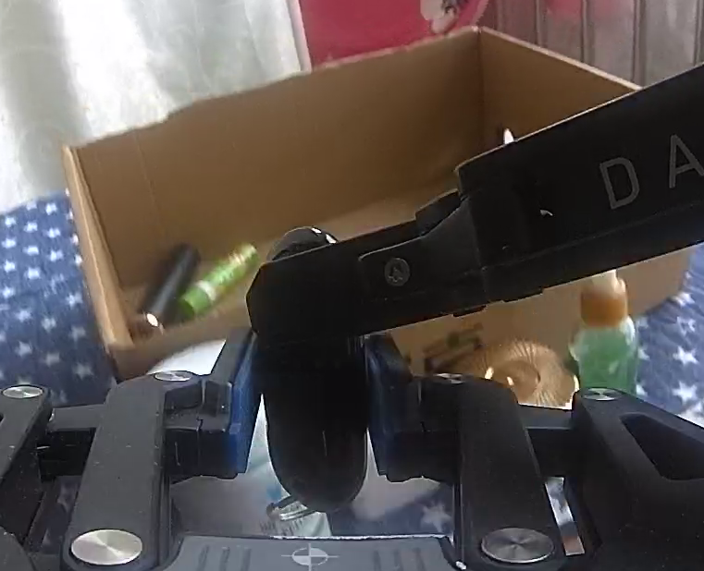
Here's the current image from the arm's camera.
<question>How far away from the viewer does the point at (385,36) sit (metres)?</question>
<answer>1.499 m.</answer>
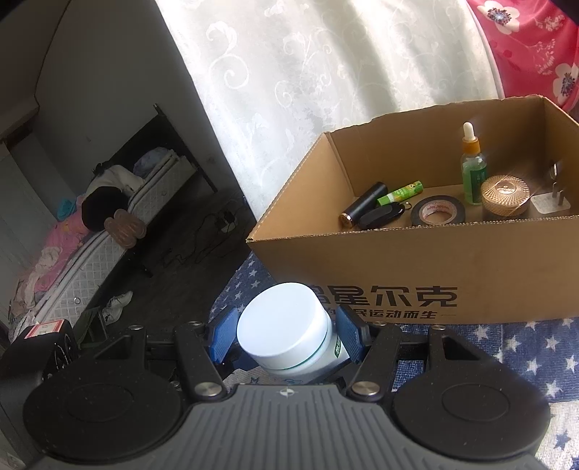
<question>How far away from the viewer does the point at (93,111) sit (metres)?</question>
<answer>2.024 m.</answer>
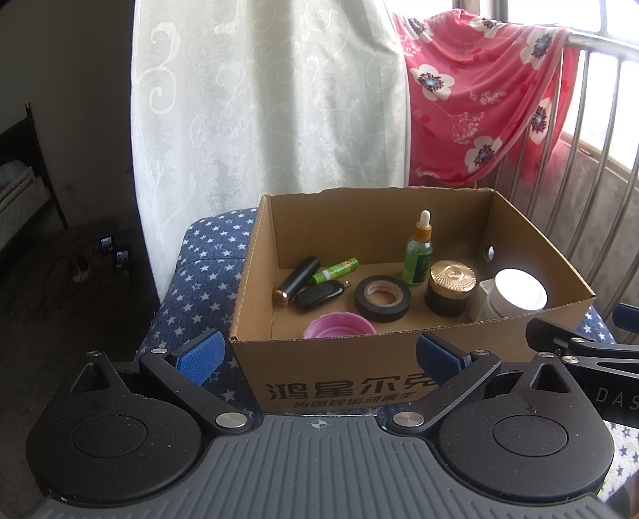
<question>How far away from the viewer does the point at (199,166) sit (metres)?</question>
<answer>0.509 m.</answer>
